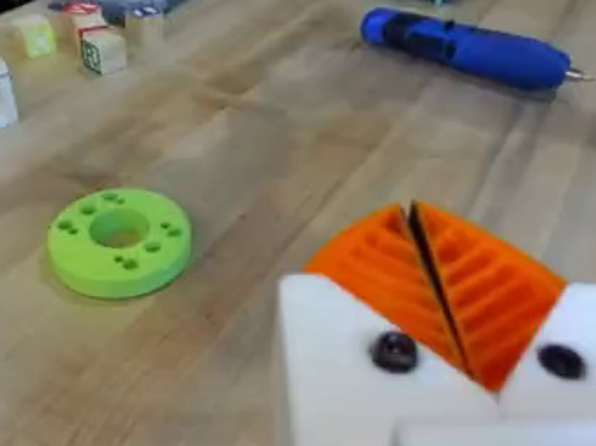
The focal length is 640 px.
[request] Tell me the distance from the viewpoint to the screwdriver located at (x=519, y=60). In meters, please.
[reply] ~0.597 meters.
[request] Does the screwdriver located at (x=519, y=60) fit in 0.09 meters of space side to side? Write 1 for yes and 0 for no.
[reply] 1
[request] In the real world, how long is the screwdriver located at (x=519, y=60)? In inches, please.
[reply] ~9.0 inches.
